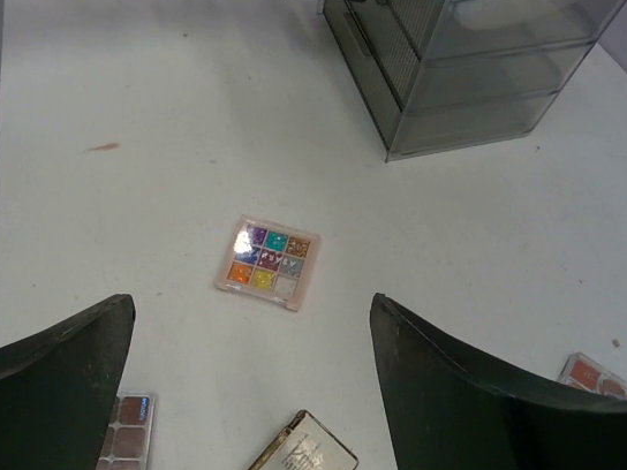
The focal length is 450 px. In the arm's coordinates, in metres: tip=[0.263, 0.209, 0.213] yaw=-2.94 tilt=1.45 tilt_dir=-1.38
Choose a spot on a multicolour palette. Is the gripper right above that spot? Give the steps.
Multicolour palette: at (271, 257)
Where the gripper would land: (244, 429)
Error right in the image ≈ 0.018 m
Error up in the image ≈ 0.138 m
Image right, in the arm's axes = (cos(yaw), sin(yaw)) = (cos(-2.94), sin(-2.94)) = (-0.980, -0.200)
Image up, in the arm's axes = (-sin(yaw), cos(yaw)) = (0.200, -0.980)
Move = error right · image right + error up · image up = 0.018 · (-0.980, -0.200) + 0.138 · (0.200, -0.980) = (0.010, -0.139) m
Goal = tip + move = (0.263, 0.209) + (0.010, -0.139) = (0.273, 0.070) m
Distance to move = √(0.010² + (-0.139)²) = 0.139 m
Lined up (within 0.02 m)? 0.139 ≥ 0.02, so no
